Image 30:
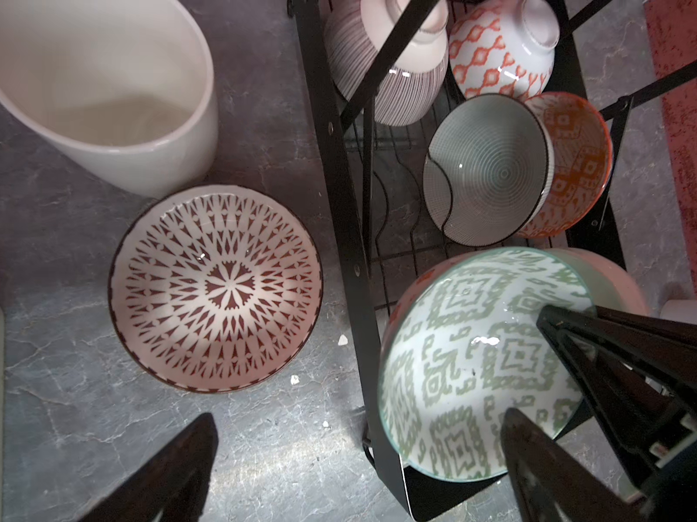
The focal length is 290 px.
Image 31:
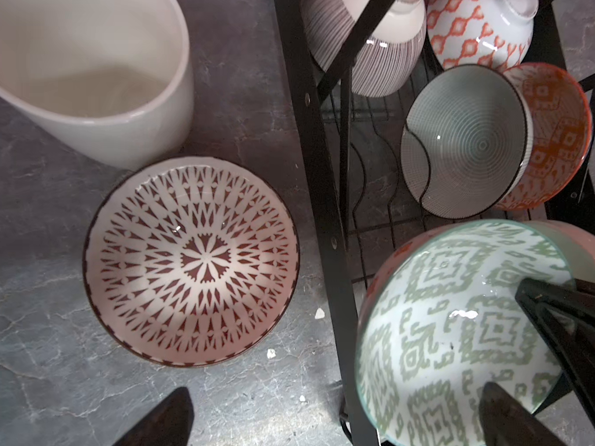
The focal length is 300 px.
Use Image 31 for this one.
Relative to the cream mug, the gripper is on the right.
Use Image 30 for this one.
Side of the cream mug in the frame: left.
